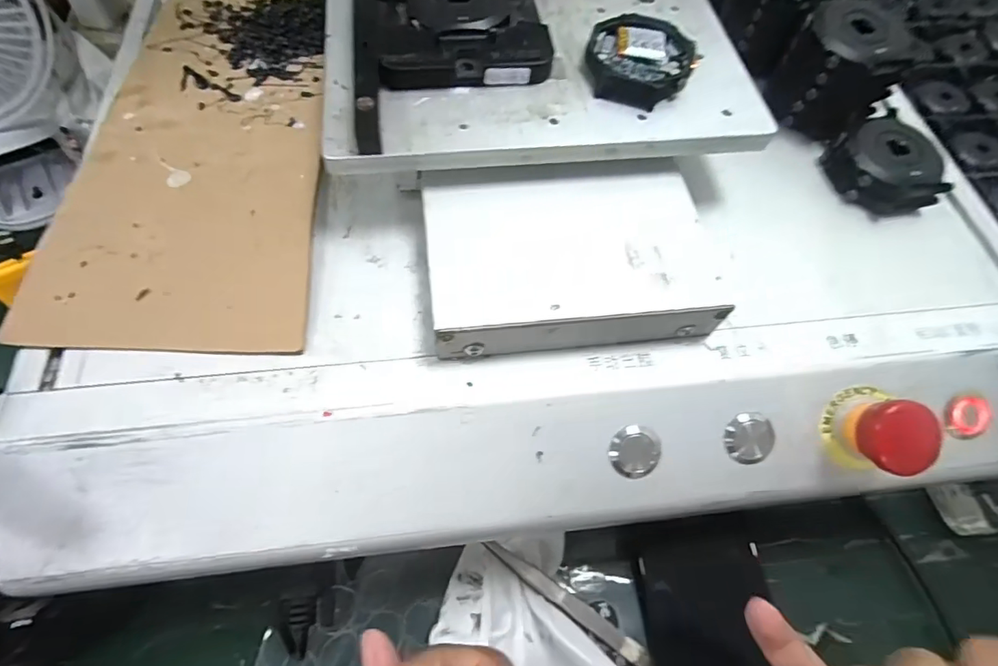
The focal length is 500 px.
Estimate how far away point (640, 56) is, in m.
0.23
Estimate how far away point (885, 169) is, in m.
0.25
